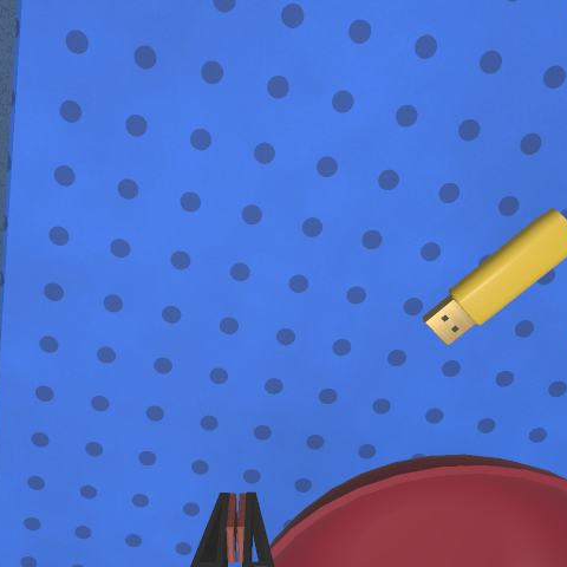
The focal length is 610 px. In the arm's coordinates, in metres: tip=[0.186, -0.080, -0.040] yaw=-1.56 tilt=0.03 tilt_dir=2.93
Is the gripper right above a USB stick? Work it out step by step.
USB stick: pixel (503, 275)
Where the gripper would land: (245, 413)
Error right in the picture ≈ 0.083 m
Error up in the picture ≈ 0.054 m
Picture right, in the arm's axes = (cos(yaw), sin(yaw)) = (cos(-1.56), sin(-1.56)) = (0.011, -1.000)
Picture up, in the arm's axes = (-sin(yaw), cos(yaw)) = (1.000, 0.011)
Move = error right × picture right + error up × picture up = 0.083 × (0.011, -1.000) + 0.054 × (1.000, 0.011) = (0.055, -0.082) m
Goal = tip + move = (0.186, -0.080) + (0.055, -0.082) = (0.241, -0.162) m
Distance to move = √(0.055² + (-0.082)²) = 0.099 m
Lined up (within 0.02 m)? 0.099 ≥ 0.02, so no
